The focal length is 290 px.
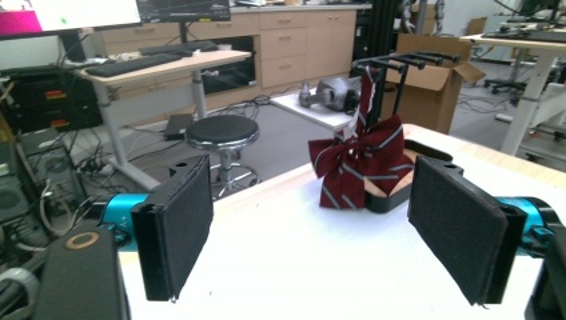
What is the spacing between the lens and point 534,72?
155.1cm

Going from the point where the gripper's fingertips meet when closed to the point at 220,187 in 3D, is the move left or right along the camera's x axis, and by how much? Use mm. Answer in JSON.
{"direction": "left", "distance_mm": 318}

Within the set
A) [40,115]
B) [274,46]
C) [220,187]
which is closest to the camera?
[220,187]

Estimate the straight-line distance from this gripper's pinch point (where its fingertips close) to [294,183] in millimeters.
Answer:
387

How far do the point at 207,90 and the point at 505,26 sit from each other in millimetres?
2233

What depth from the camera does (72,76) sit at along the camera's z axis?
2135 millimetres

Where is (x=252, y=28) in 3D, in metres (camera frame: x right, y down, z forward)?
(-0.278, -1.210, 2.656)

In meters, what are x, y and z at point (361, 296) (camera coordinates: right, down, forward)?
(0.079, 0.139, 0.293)

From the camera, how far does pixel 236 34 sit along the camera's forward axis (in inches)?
101.63

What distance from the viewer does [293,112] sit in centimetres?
260.5

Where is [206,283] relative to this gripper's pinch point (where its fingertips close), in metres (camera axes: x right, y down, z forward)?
(-0.092, 0.124, 0.195)

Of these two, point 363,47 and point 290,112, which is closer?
point 290,112

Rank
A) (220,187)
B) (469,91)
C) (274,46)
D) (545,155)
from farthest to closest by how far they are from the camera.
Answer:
(469,91) → (274,46) → (545,155) → (220,187)

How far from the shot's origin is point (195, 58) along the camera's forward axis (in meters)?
1.500

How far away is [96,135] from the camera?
218.1 centimetres

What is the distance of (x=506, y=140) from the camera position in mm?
1751

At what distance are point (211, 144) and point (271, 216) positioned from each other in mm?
786

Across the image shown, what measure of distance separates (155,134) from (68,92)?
70.1cm

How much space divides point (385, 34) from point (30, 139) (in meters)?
1.751

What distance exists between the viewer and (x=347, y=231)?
0.376 meters

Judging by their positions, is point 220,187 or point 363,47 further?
point 363,47

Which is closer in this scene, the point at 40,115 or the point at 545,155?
the point at 545,155

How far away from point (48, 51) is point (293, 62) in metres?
2.123

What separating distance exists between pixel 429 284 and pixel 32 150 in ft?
5.324

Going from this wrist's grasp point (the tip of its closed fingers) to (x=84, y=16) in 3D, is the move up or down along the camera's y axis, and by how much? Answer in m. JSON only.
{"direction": "up", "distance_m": 0.652}

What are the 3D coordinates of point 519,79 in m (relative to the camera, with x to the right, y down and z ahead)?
(2.610, -0.892, 3.168)

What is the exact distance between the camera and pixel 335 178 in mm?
406
